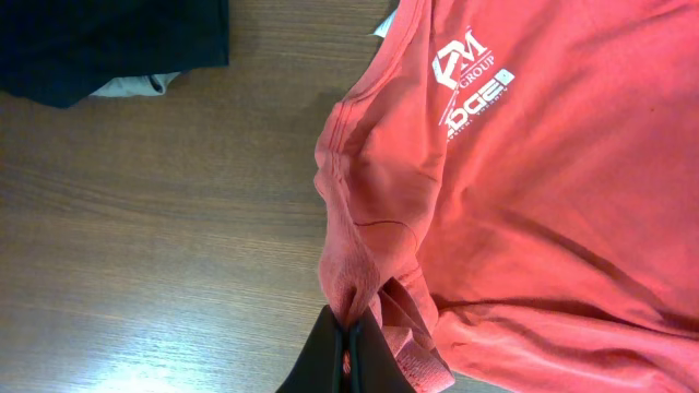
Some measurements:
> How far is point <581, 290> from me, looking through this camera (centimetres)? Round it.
30 cm
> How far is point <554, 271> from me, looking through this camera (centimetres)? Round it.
30 cm
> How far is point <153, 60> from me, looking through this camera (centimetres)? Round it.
33 cm
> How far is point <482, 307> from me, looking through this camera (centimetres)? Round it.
30 cm
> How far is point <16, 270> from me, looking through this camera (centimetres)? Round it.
37 cm
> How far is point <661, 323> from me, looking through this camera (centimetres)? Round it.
29 cm
